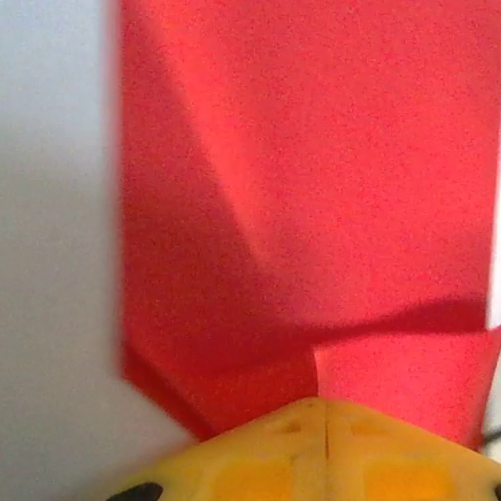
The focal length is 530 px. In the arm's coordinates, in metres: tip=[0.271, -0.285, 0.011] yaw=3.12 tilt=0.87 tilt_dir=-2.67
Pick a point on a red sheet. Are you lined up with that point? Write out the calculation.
Red sheet: pixel (312, 55)
Spot straight below the gripper: (305, 421)
Error right in the image: about 0.001 m
Error up in the image: about 0.064 m
Image right, in the arm's axes = (cos(yaw), sin(yaw)) = (cos(3.12), sin(3.12)) = (-1.000, 0.022)
Image up, in the arm's axes = (-sin(yaw), cos(yaw)) = (-0.022, -1.000)
Move = error right * image right + error up * image up = 0.001 * (-1.000, 0.022) + 0.064 * (-0.022, -1.000) = (-0.002, -0.064) m
Target = tip + move = (0.271, -0.285) + (-0.002, -0.064) = (0.269, -0.349) m
Length of the move = sqrt((-0.002)^2 + (-0.064)^2) = 0.064 m
Lined up (within 0.02 m)? 0.064 >= 0.02, so no
